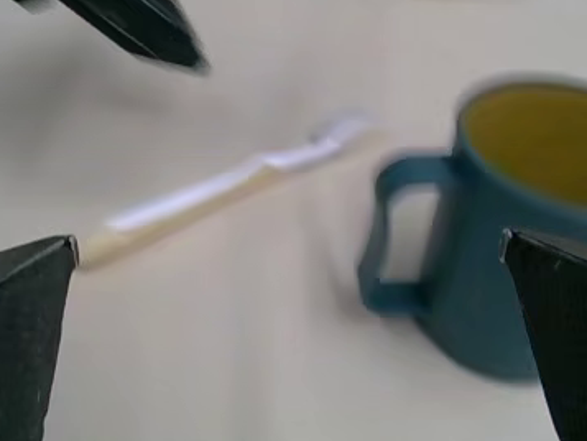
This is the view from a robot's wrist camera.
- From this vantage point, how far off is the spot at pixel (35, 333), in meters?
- 0.082 m.
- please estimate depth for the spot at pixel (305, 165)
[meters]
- 0.331 m.
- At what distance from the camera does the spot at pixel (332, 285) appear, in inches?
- 11.1 in.
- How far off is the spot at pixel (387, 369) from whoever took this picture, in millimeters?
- 253 mm.
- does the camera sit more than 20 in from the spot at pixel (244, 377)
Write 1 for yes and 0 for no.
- 0
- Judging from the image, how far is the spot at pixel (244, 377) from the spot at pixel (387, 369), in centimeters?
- 5.5 cm.
